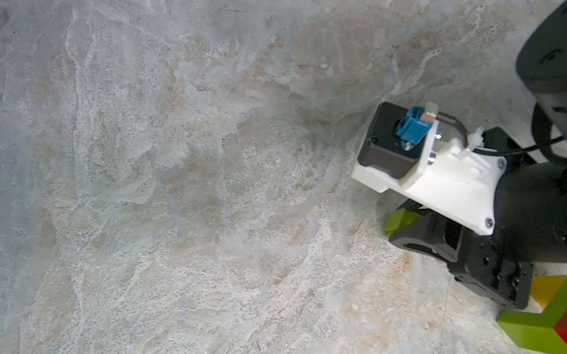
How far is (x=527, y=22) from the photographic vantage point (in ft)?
1.332

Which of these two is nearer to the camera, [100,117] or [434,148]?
[434,148]

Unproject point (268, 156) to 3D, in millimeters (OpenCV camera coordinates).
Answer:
(-16, -18, 310)

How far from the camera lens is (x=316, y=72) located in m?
0.348

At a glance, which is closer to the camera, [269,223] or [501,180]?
[501,180]

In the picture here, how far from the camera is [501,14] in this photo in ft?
1.329

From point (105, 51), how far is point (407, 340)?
1.354 ft

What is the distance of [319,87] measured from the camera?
0.342 m

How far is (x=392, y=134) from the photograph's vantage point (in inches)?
7.68

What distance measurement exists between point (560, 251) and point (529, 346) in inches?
6.00

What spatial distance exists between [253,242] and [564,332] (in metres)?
0.263

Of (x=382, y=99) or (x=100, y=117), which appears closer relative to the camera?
(x=100, y=117)

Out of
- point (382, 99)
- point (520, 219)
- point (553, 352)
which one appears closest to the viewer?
point (520, 219)

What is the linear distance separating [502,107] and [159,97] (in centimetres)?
39.0

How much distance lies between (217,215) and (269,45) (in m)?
0.193

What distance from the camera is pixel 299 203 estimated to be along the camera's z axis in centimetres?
29.8

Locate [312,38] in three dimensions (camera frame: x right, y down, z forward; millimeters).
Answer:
(33, -148, 361)

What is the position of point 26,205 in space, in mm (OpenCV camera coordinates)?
(-240, 26, 269)

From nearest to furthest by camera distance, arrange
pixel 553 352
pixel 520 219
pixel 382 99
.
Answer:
pixel 520 219 < pixel 553 352 < pixel 382 99

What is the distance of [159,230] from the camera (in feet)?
0.901

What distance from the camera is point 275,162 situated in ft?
1.012

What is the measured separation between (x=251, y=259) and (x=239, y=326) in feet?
0.187

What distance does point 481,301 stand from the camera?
0.287 meters
